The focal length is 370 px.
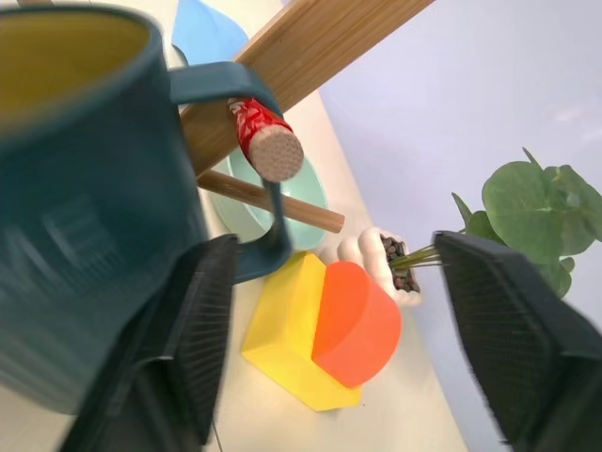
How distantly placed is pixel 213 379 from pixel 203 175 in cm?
9.1

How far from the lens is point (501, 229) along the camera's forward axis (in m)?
0.300

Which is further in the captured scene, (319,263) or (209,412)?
(319,263)

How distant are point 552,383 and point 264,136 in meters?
0.074

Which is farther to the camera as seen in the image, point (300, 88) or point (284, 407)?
point (284, 407)

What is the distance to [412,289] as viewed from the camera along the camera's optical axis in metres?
0.420

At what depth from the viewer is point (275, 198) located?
12.4cm

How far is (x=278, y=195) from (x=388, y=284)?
10.68 inches

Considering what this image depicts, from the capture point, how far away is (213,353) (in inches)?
2.92

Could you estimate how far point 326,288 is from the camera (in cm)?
32.3

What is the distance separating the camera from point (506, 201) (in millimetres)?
314

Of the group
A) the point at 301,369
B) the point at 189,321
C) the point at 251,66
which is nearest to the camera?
the point at 189,321

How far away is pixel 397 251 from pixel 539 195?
0.148 metres

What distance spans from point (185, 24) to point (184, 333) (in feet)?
1.459

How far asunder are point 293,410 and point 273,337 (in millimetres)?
74

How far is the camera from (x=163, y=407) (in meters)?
0.061

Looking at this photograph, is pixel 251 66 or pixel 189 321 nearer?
pixel 189 321

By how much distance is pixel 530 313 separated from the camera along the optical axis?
0.207ft

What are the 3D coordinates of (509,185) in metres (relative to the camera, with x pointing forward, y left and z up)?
(0.323, -0.187, 0.035)

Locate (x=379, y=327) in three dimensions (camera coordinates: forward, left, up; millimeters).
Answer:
(289, -65, -80)

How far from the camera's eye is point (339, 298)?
0.305 meters

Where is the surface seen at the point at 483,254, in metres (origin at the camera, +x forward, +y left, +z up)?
(0.078, -0.039, -0.006)

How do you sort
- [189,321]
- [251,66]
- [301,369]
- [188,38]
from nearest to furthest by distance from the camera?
[189,321] → [251,66] → [301,369] → [188,38]
